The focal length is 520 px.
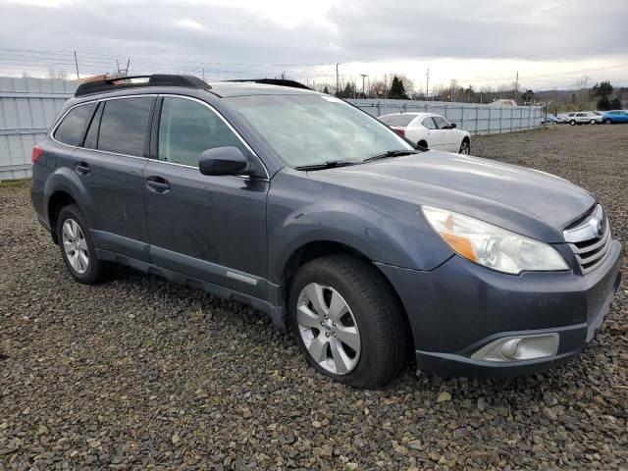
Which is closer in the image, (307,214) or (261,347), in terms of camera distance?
(307,214)

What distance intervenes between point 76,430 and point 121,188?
6.18 ft

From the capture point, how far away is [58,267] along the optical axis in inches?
211

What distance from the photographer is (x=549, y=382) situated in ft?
9.45

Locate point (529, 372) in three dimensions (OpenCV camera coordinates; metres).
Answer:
(1.01, 0.64, 2.44)

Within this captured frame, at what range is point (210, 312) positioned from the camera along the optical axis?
13.2ft

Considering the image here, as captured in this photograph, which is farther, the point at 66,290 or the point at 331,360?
the point at 66,290

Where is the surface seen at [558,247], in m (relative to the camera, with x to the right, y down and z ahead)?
(1.15, 0.06, 2.44)

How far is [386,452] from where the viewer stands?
2414mm

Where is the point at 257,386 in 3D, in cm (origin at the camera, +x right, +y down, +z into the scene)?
(-33, 87, 300)

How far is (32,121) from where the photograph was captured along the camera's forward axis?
1262 centimetres

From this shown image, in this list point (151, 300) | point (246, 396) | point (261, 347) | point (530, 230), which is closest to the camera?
point (530, 230)

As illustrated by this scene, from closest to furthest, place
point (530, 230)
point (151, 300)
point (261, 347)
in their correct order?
1. point (530, 230)
2. point (261, 347)
3. point (151, 300)

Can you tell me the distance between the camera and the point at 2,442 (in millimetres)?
2605

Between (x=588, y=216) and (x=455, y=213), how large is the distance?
89 cm

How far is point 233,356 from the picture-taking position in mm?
3340

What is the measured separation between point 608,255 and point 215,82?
2895 millimetres

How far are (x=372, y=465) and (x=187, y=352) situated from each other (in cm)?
157

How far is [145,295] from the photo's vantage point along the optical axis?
4.43 m

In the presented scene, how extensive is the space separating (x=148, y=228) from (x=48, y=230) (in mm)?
1788

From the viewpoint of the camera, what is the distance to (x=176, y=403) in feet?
9.37

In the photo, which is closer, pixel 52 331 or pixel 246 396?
pixel 246 396

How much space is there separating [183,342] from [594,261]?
8.41ft
